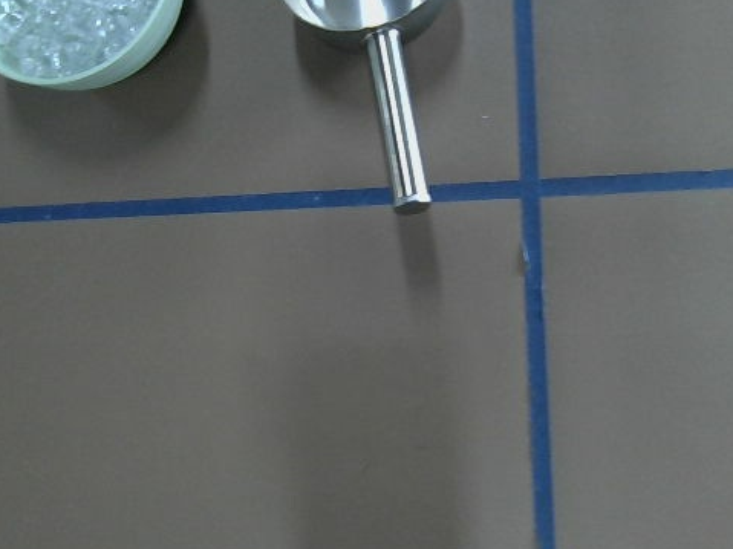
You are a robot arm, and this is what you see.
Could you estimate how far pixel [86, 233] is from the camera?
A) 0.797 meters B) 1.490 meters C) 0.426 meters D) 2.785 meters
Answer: C
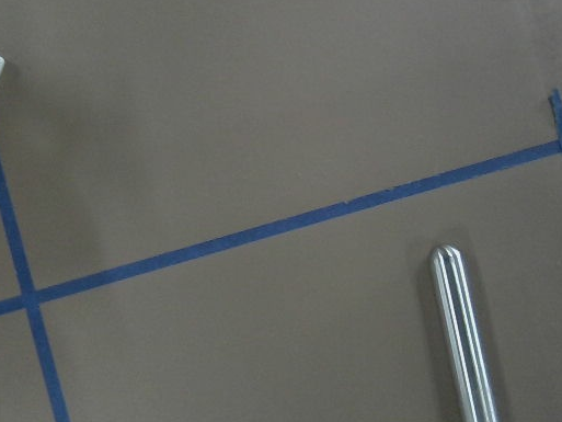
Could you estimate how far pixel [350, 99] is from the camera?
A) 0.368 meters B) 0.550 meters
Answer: A
